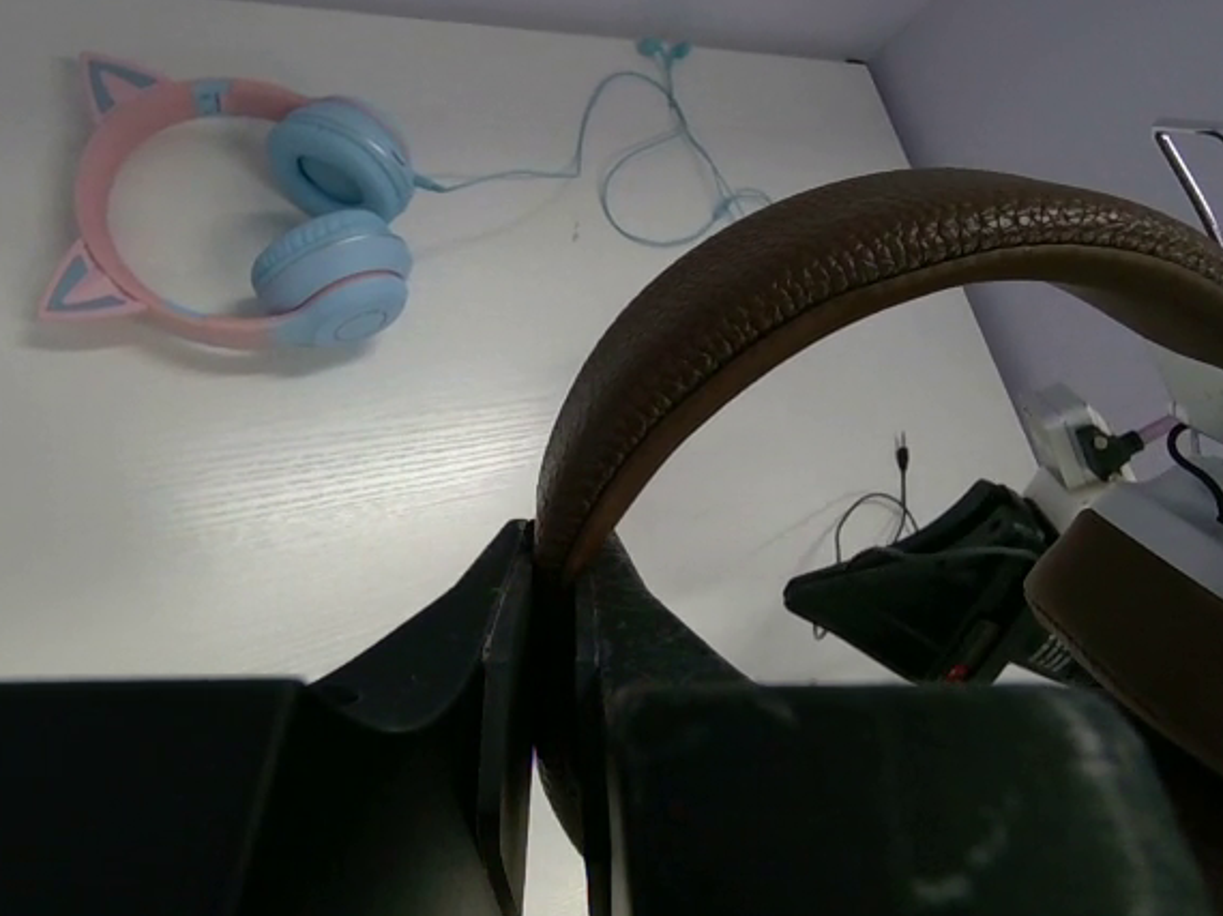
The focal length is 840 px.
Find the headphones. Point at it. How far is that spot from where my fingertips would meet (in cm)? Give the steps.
Where the fingertips would meet: pixel (558, 537), depth ≈ 14.9 cm
Headphones: pixel (331, 284), depth ≈ 45.3 cm
Forward = object depth - fingertip depth = 45.3 - 14.9 = 30.4 cm
Right of the fingertips ≈ -13.5 cm
Down from the fingertips ≈ -10.3 cm
Total distance = √(forward² + right² + down²) = √(30.4² + (-13.5)² + (-10.3)²) = 34.8 cm
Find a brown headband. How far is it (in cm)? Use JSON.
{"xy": [840, 252], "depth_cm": 10.5}
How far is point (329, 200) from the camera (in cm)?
51.8
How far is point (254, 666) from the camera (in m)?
0.439
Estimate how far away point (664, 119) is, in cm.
72.3
